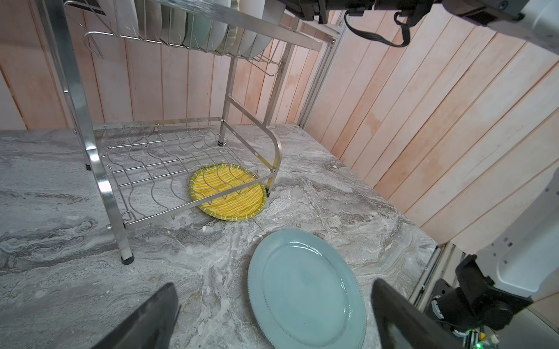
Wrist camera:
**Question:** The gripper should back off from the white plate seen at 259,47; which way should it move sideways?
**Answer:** right

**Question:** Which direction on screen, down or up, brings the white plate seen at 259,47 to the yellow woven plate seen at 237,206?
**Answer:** down

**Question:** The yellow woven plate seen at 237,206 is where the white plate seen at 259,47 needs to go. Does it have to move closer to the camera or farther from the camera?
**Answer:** farther

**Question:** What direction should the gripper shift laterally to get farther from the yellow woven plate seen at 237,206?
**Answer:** right

